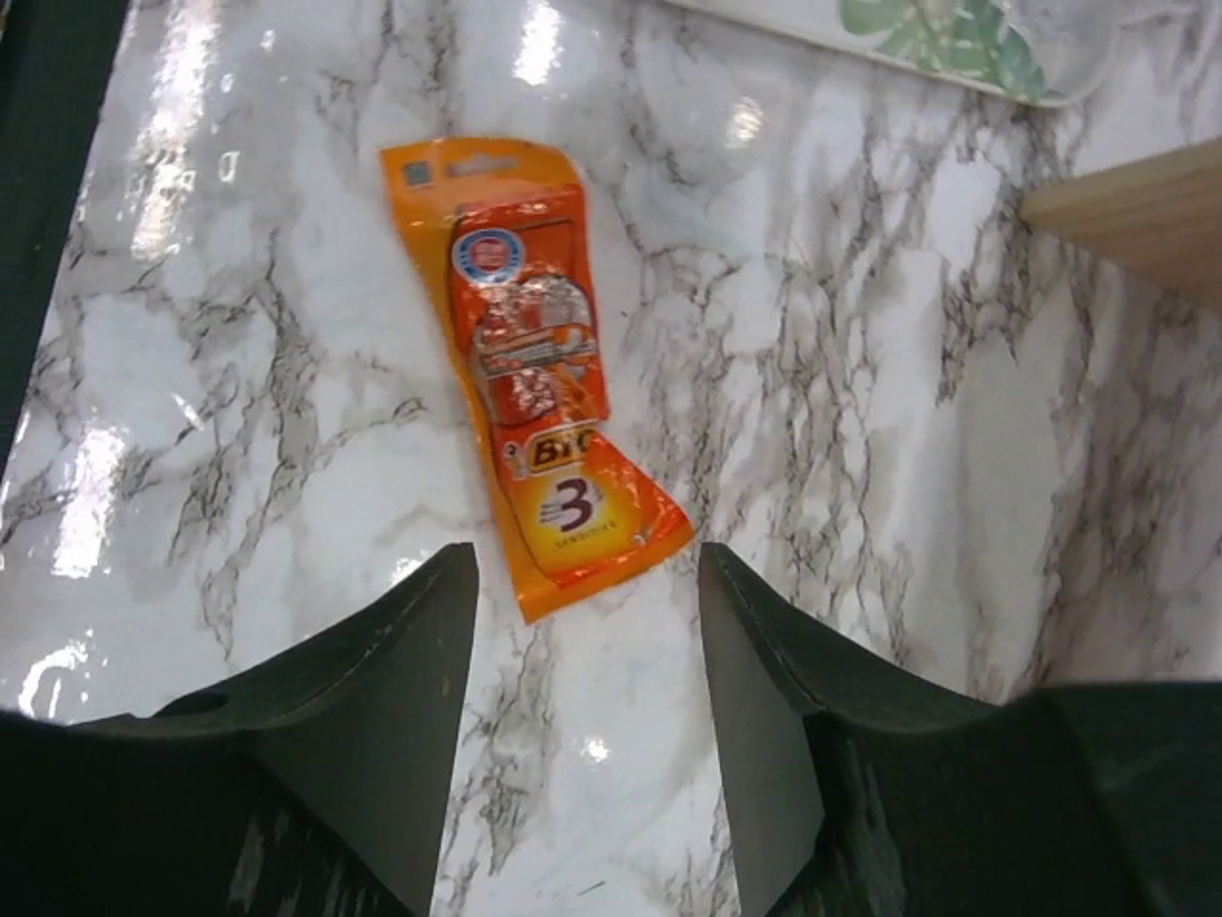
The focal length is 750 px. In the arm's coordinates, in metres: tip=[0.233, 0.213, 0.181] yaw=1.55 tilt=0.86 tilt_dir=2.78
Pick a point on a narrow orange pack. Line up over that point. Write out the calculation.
Narrow orange pack: at (489, 211)
Going straight down, the gripper lands at: (450, 482)
Offset right in the image ≈ 0.013 m
Offset up in the image ≈ 0.102 m
Image right, in the arm's axes = (cos(yaw), sin(yaw)) = (cos(1.55), sin(1.55)) = (0.021, 1.000)
Image up, in the arm's axes = (-sin(yaw), cos(yaw)) = (-1.000, 0.021)
Move = offset right × image right + offset up × image up = 0.013 × (0.021, 1.000) + 0.102 × (-1.000, 0.021) = (-0.102, 0.015) m
Target = tip + move = (0.233, 0.213) + (-0.102, 0.015) = (0.131, 0.228) m
Distance to move = √((-0.102)² + 0.015²) = 0.103 m
Lined up before moving (within 0.02 m)? 0.103 ≥ 0.02, so no
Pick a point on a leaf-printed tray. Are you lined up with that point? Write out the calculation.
Leaf-printed tray: at (1037, 52)
Going straight down, the gripper lands at: (450, 482)
Offset right in the image ≈ 0.299 m
Offset up in the image ≈ 0.209 m
Image right, in the arm's axes = (cos(yaw), sin(yaw)) = (cos(1.55), sin(1.55)) = (0.021, 1.000)
Image up, in the arm's axes = (-sin(yaw), cos(yaw)) = (-1.000, 0.021)
Move = offset right × image right + offset up × image up = 0.299 × (0.021, 1.000) + 0.209 × (-1.000, 0.021) = (-0.203, 0.303) m
Target = tip + move = (0.233, 0.213) + (-0.203, 0.303) = (0.030, 0.516) m
Distance to move = √((-0.203)² + 0.303²) = 0.365 m
Lined up (within 0.02 m)? 0.365 ≥ 0.02, so no
